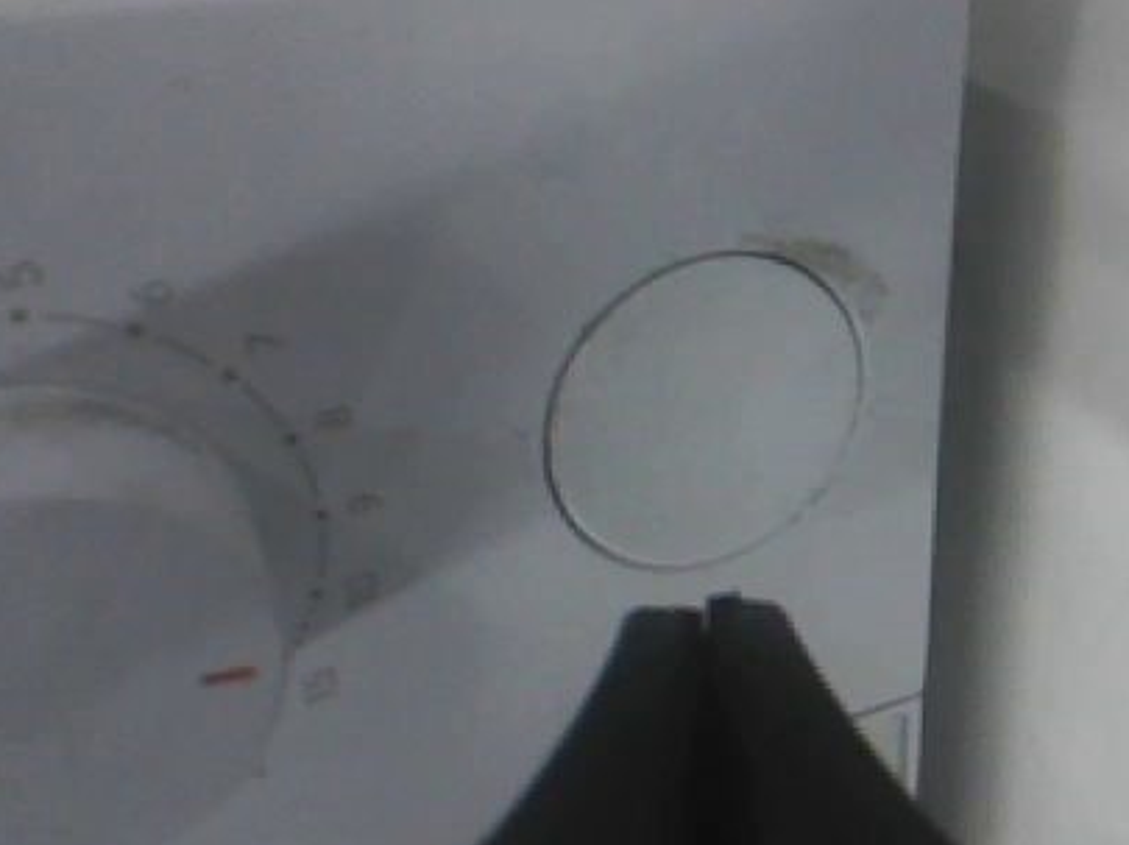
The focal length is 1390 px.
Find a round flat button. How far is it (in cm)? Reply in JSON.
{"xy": [703, 408], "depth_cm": 13.9}
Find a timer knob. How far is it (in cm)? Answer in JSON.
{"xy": [32, 653], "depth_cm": 10.1}
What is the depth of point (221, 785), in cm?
11.3
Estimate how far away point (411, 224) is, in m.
0.118
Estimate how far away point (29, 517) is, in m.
0.098
